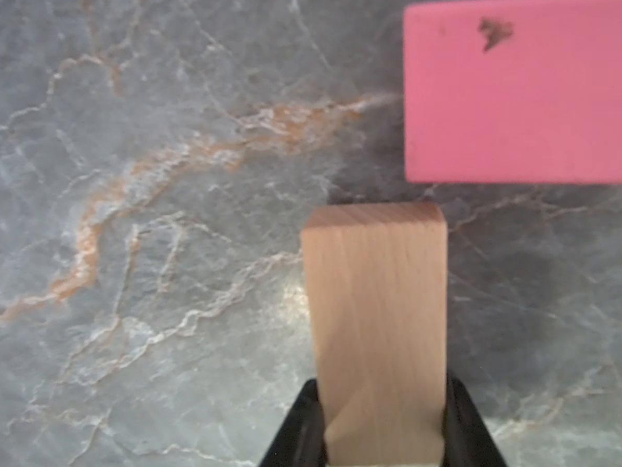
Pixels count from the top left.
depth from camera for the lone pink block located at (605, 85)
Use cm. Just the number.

5

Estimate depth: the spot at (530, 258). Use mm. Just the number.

74

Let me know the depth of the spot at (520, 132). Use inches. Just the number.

2

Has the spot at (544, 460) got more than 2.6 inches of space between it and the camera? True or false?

true

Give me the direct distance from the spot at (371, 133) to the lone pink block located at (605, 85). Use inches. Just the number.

2

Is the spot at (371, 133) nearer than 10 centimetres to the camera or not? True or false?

true

